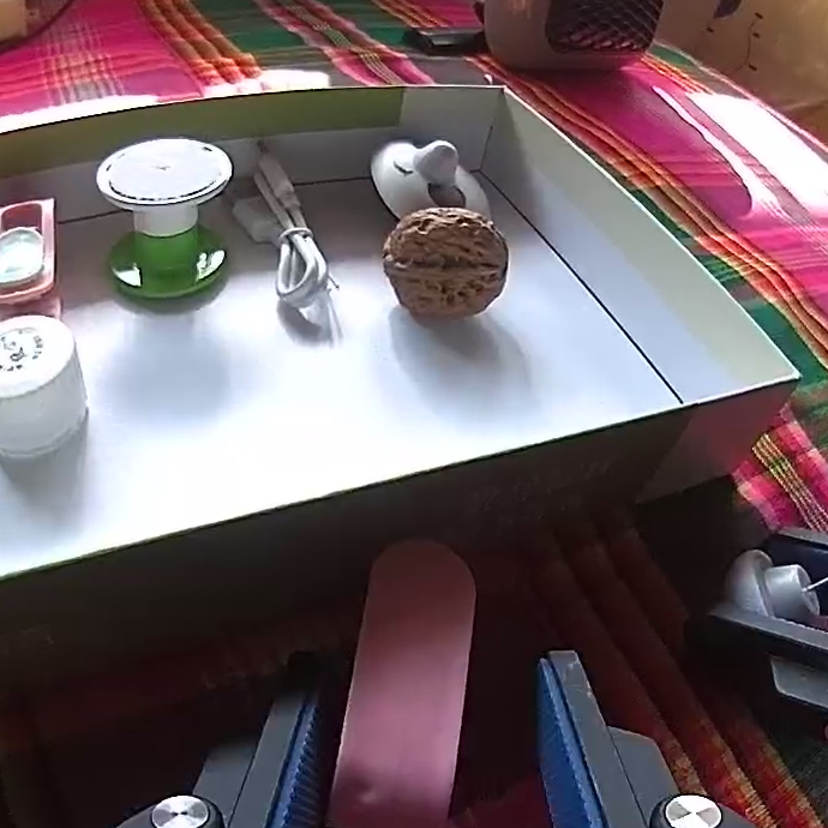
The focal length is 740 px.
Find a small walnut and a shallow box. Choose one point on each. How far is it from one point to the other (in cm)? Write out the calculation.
Small walnut: pixel (444, 257), depth ≈ 17.7 cm
Shallow box: pixel (251, 453), depth ≈ 15.7 cm
Offset across the image ≈ 6.5 cm
Depth offset = 17.7 − 15.7 = 2.0 cm
Straight-line distance = √(offset across the image² + depth offset²) = √(6.5² + 2.0²) = 6.8 cm
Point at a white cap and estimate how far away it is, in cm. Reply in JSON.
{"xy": [24, 388], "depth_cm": 13.2}
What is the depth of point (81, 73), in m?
0.27
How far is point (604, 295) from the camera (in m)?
0.21
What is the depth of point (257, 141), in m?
0.20
